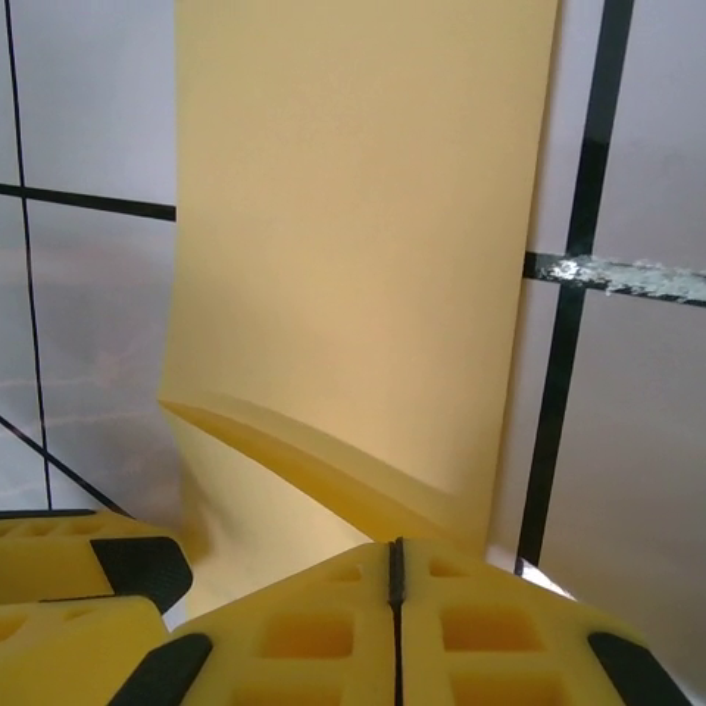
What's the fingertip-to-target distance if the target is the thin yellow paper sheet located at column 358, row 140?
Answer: Around 7.5 centimetres.
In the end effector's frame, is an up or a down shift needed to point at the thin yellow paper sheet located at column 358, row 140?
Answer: Up.
